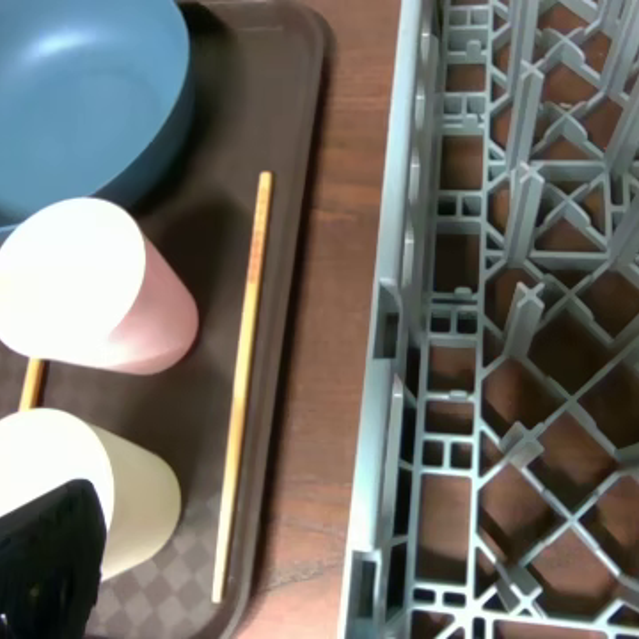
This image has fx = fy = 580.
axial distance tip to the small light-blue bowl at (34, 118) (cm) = 34
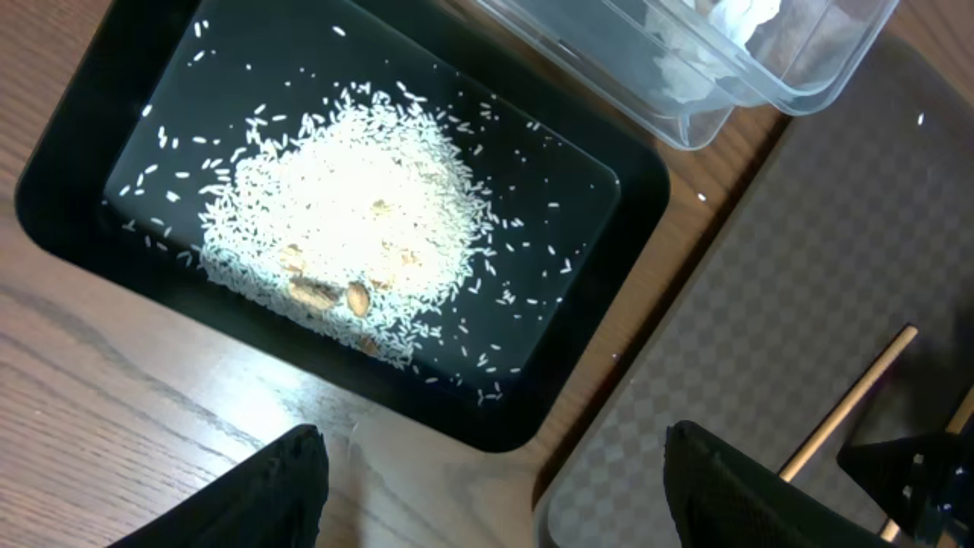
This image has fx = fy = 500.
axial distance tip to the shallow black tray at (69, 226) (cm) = 15
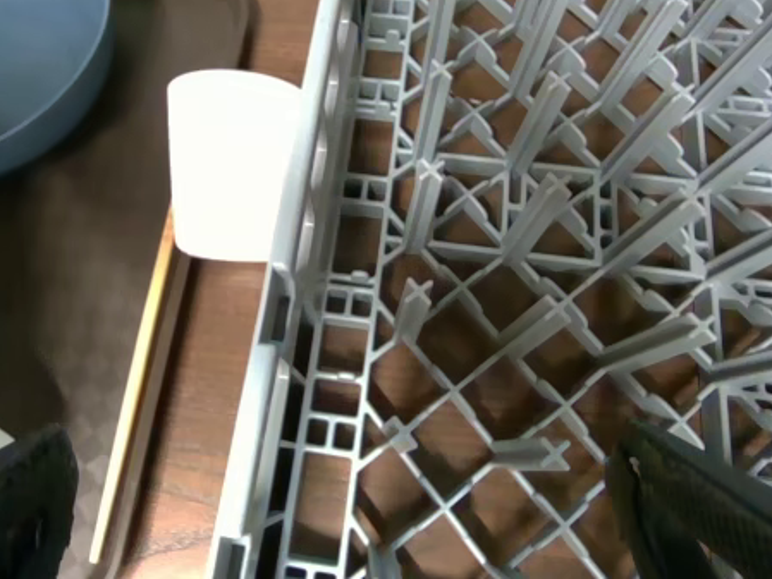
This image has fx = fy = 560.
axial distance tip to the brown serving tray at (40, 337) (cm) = 19
